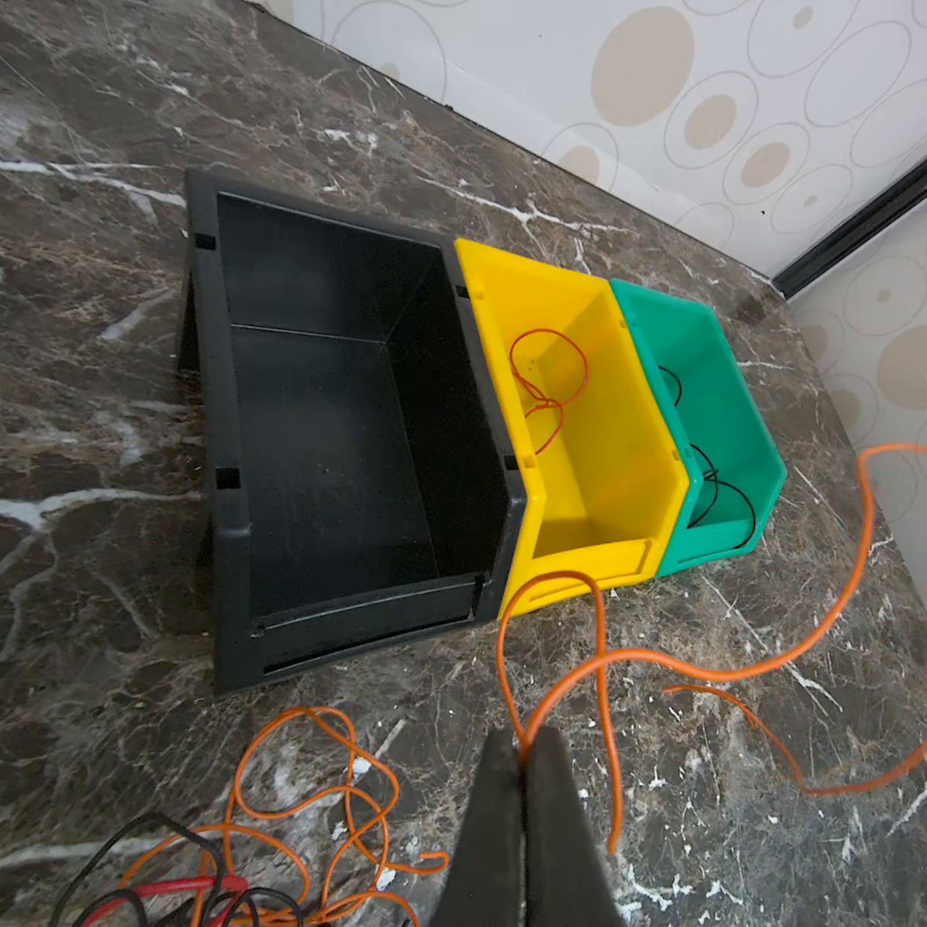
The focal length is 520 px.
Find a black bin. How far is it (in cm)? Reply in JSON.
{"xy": [365, 480], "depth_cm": 27.3}
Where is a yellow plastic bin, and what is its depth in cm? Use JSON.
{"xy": [606, 480], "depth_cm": 34.3}
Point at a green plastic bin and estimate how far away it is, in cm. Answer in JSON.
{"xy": [714, 422], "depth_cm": 41.3}
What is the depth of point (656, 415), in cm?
31.5
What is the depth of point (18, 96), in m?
0.256
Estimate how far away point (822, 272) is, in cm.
78.8
